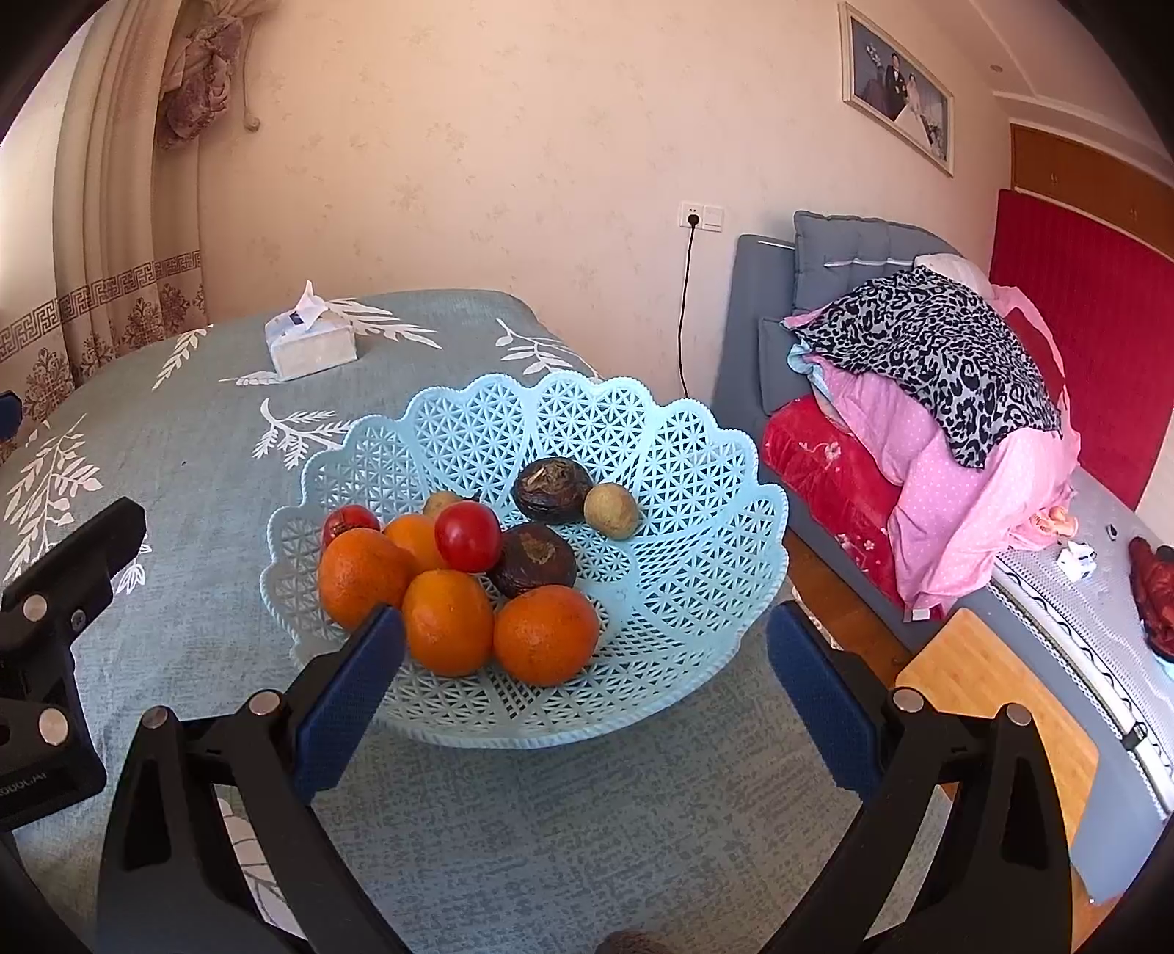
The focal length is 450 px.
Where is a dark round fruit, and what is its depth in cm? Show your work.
Location: (552, 488)
Edge pixels: (517, 479), (585, 499)
Apparent size = sqrt((585 - 517)^2 + (499 - 479)^2) = 71 px
Actual size ≈ 3.7 cm
Distance = focal length * actual size / apparent size = 450 * 3.7 / 71 = 23.5 cm
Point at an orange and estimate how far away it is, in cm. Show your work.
Location: (548, 630)
Edge pixels: (499, 660), (595, 612)
Apparent size = sqrt((595 - 499)^2 + (660 - 612)^2) = 107 px
Actual size ≈ 3.8 cm
Distance = focal length * actual size / apparent size = 450 * 3.8 / 107 = 16.0 cm
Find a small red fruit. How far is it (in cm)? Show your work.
Location: (467, 528)
Edge pixels: (468, 501), (468, 572)
Apparent size = 572 - 501 = 71 px
Actual size ≈ 2.8 cm
Distance = focal length * actual size / apparent size = 450 * 2.8 / 71 = 17.7 cm
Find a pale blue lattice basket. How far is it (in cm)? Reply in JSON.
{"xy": [679, 594], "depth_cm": 18.7}
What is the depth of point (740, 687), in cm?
15.3
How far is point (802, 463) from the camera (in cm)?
127.7
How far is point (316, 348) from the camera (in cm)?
39.9
